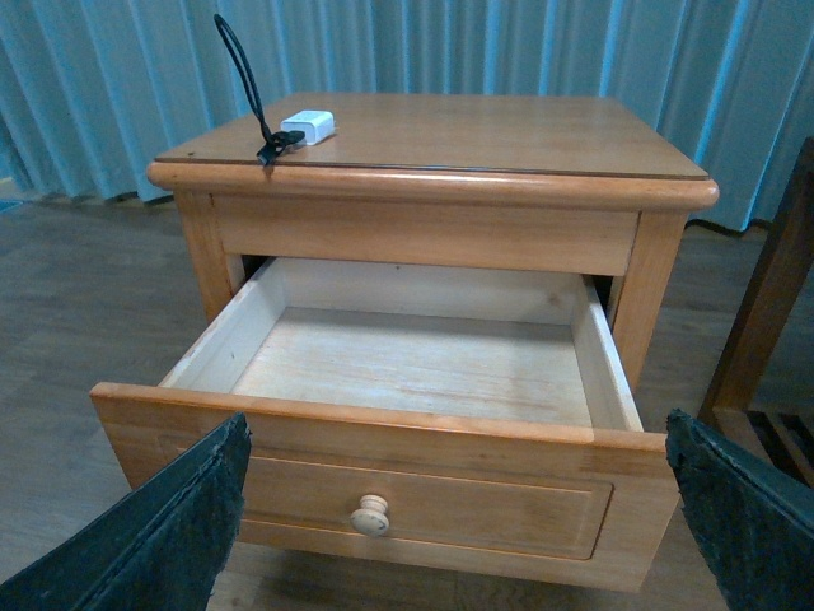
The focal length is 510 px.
measured fingertip distance to the drawer at (382, 490)	0.25 metres
